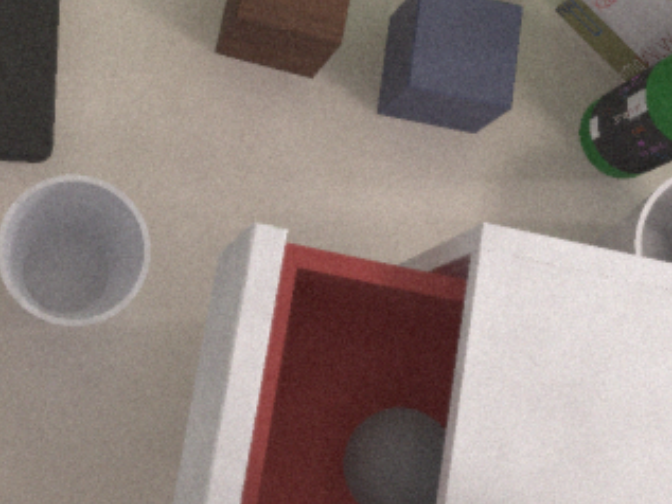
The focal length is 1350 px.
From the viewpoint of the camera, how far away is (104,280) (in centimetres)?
69.9

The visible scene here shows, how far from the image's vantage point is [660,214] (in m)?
0.759

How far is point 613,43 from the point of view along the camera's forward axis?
775 mm

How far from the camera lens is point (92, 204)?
0.658 metres

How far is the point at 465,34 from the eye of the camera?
2.337 feet

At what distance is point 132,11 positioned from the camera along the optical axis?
0.729m
